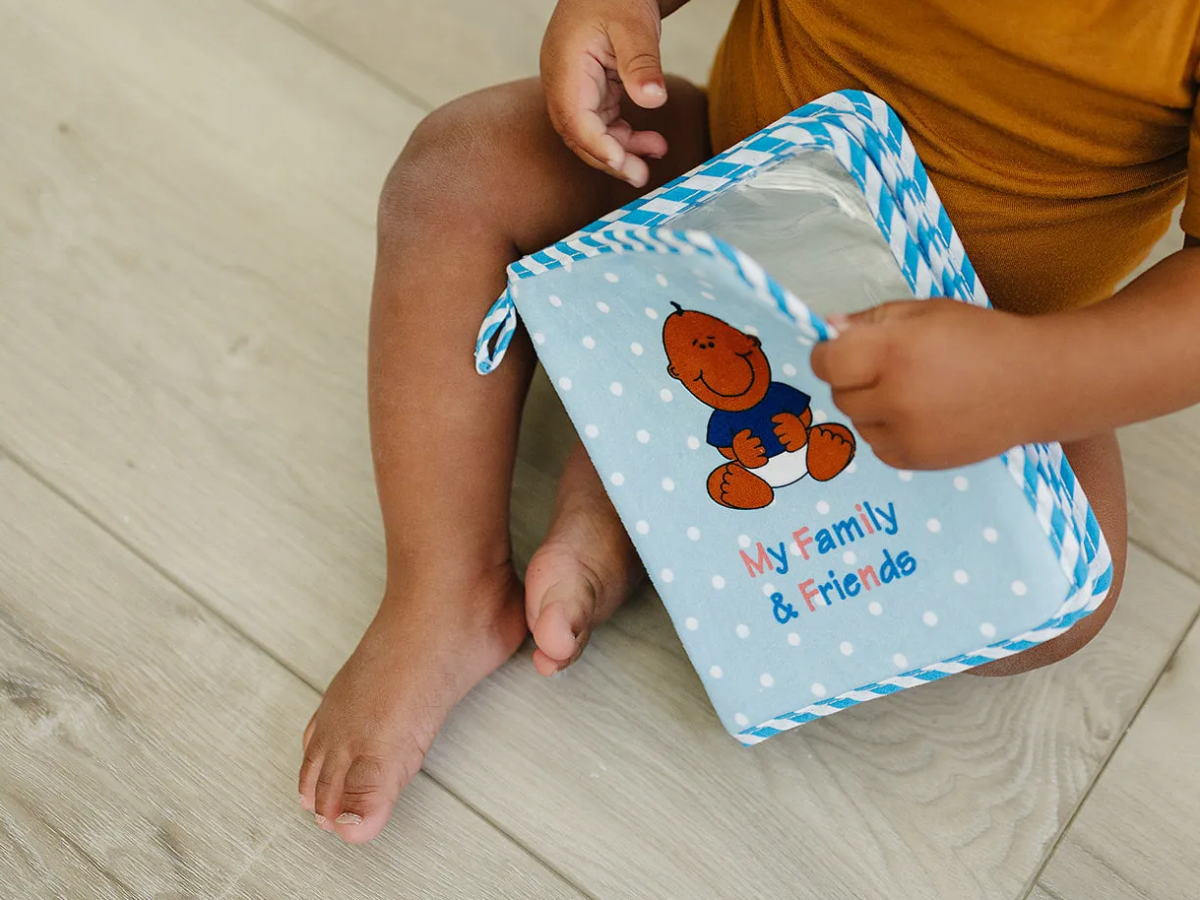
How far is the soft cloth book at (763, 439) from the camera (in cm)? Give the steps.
Edge pixels: (656, 188), (906, 690)
True size ≈ 23.1 cm
Size in pixels = √((906 - 656)² + (690 - 188)²) = 561 px
Focal length ≈ 1310 px
Distance = focal length × true size / size in pixels = 1310 × 23.1 / 561 = 53.9 cm
